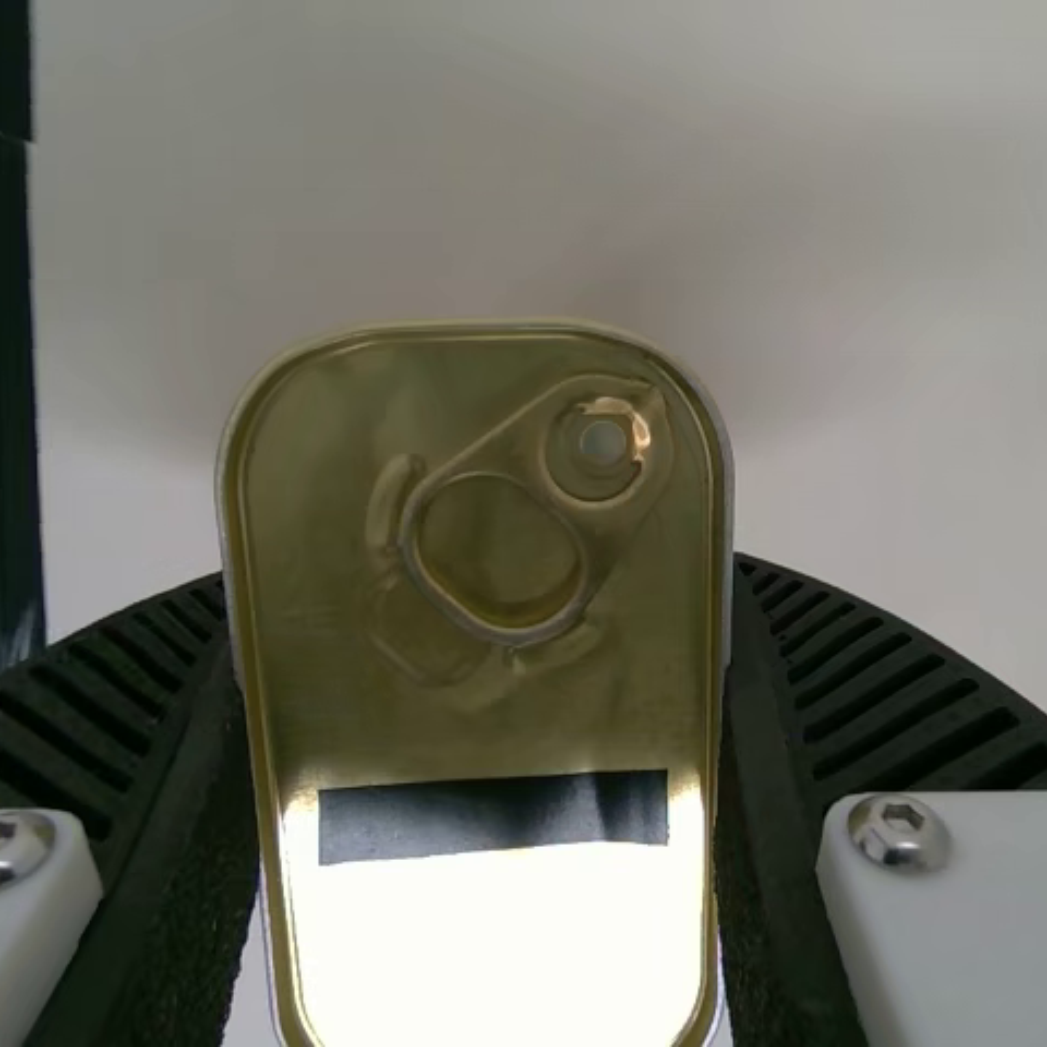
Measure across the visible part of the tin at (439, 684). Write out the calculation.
Actual size ≈ 5.1 cm
Opposite edges: (243, 684), (723, 684)
Apparent size = 723 - 243 = 480 px
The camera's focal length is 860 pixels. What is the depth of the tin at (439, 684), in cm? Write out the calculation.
Depth = focal length · actual size / apparent size = 860 · 5.1 / 480 = 9.1 cm
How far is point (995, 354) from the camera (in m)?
0.176
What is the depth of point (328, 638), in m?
0.090
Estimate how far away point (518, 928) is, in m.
0.095
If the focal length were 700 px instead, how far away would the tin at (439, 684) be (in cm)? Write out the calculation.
Depth = focal length · actual size / apparent size = 700 · 5.1 / 480 = 7.4 cm
